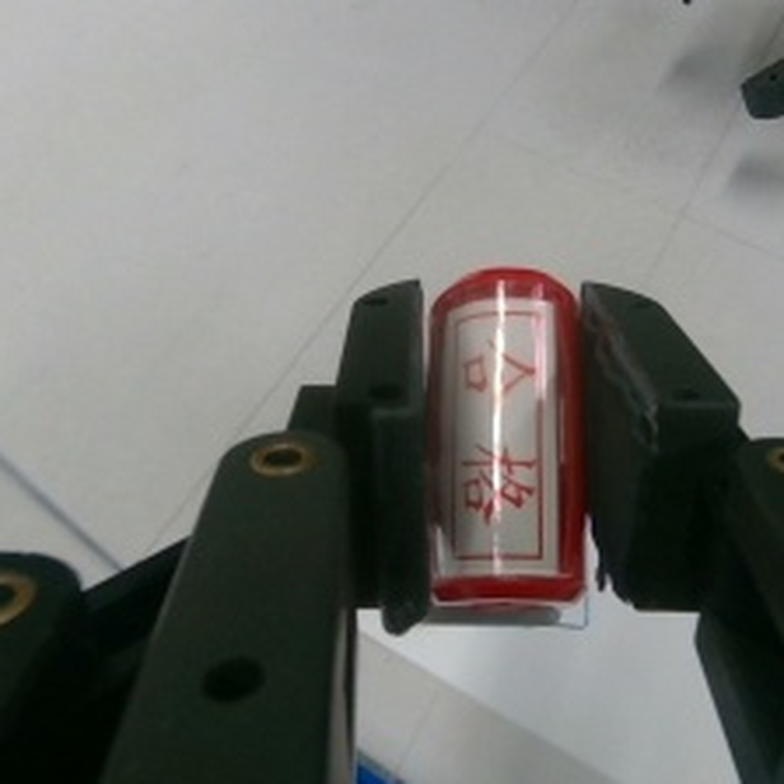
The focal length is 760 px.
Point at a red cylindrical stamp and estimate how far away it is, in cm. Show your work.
Pixel: (502, 372)
Edge pixels: (505, 271), (505, 603)
Span in the image = 603 − 271 = 332 px
True span ≈ 4.6 cm
Depth = focal length × true span ÷ span in the image = 760 × 4.6 ÷ 332 = 10.5 cm
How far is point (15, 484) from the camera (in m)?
0.225
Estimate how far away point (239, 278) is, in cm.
27.0
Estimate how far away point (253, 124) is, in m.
0.309
